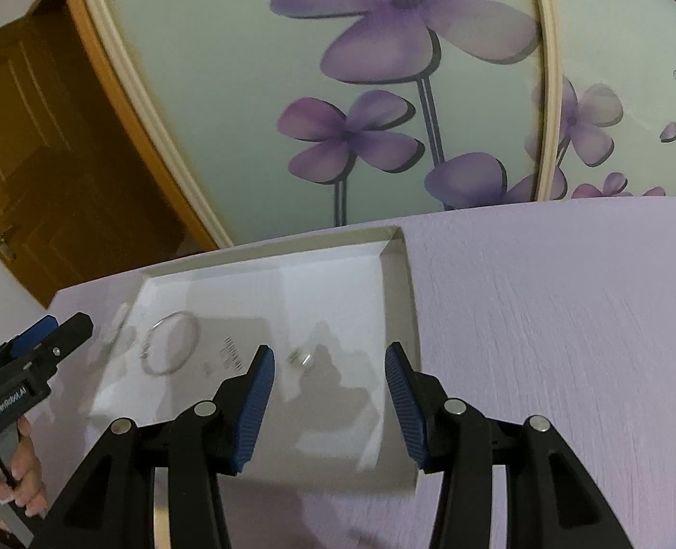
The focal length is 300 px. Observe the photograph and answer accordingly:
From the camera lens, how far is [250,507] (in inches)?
5.22

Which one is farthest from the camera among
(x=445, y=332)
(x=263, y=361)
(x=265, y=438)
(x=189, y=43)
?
(x=189, y=43)

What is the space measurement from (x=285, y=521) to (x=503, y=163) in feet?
2.269

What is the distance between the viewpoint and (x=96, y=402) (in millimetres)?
198

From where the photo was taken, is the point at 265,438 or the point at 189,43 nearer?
the point at 265,438

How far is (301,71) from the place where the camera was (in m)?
0.439

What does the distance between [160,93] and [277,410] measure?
630mm

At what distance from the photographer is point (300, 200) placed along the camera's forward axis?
659mm

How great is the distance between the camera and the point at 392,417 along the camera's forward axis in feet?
0.514

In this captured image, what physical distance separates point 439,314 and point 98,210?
1.667 m

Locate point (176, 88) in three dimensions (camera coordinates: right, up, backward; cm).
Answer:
(-32.1, 37.8, -44.2)

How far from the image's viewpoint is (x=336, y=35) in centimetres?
38.3

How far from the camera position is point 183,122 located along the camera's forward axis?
50.4 cm

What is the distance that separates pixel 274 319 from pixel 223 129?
48.3 cm

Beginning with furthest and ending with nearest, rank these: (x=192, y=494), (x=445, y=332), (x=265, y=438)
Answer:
(x=445, y=332) → (x=265, y=438) → (x=192, y=494)

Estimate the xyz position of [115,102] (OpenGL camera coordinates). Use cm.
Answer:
(-47.2, 37.3, -41.5)

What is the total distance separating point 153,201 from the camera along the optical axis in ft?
5.315

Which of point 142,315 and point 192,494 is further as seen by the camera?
point 142,315

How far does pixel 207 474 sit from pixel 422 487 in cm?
12.6

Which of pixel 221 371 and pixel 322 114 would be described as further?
pixel 322 114

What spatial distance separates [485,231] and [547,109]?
0.457 m

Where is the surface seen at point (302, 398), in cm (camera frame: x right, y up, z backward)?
(-2.2, -8.0, -17.8)

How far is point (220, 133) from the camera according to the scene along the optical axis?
0.531 m
